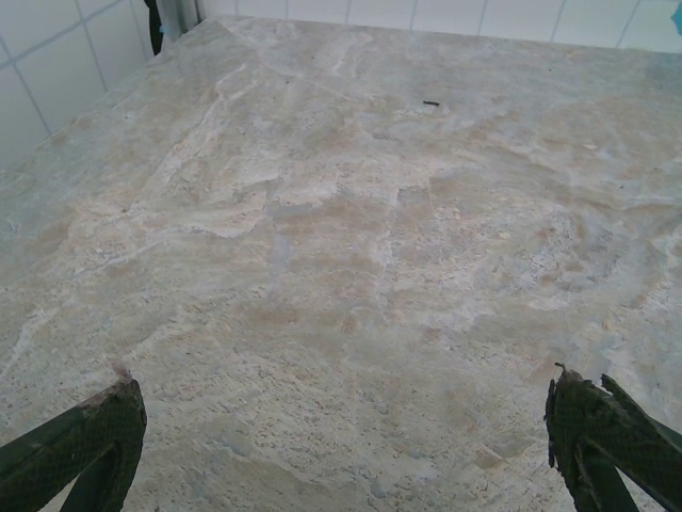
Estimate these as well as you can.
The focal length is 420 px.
Please report the distance between the lens and pixel <222, 230>.
Answer:
0.21 meters
Which is further into the scene, pixel <619, 365> or pixel <225, 268>?
Answer:
pixel <225, 268>
How far is pixel <475, 187> from me, looking through this camera?
Answer:
0.24 meters
How far into the scene is pixel <650, 179>, counting from the camera?
Answer:
0.25 meters
What's the range from the camera to pixel <324, 388>?
Answer:
0.15 meters
